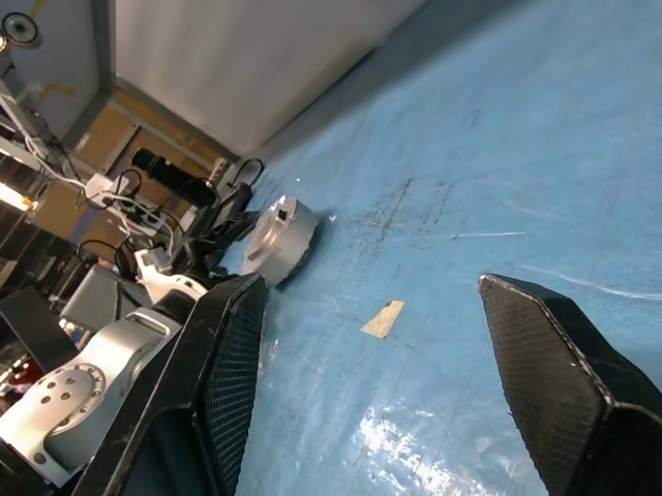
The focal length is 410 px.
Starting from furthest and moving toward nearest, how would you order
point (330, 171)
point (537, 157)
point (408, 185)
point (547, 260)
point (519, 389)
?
point (330, 171), point (408, 185), point (537, 157), point (547, 260), point (519, 389)

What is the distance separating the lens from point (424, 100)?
35.6 cm

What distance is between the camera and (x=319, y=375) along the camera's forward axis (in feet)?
0.873

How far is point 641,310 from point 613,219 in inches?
1.62

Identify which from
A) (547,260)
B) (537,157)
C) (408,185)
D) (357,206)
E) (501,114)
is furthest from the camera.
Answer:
(357,206)

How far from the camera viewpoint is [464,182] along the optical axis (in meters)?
0.250

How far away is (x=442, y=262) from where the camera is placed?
0.229 meters

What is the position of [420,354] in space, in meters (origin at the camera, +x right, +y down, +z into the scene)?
(0.046, 0.053, 0.206)

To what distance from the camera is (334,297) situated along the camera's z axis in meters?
0.304

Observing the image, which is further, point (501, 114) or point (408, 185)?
point (408, 185)

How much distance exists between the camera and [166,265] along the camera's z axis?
0.413m

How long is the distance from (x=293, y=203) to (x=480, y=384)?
10.00 inches

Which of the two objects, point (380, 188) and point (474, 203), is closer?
point (474, 203)

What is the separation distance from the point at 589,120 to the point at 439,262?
0.101 m

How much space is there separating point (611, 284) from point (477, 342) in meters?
0.058

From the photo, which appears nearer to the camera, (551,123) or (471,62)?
(551,123)

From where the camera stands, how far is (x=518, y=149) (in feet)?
0.740

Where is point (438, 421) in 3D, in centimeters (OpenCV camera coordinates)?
(4.7, 7.4, 17.7)

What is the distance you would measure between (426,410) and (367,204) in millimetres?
191

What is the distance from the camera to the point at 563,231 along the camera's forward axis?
0.578ft

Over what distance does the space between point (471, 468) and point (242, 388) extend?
117 millimetres

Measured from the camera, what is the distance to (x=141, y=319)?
0.325m

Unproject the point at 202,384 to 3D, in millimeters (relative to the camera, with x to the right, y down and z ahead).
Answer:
(-20, 21, 64)
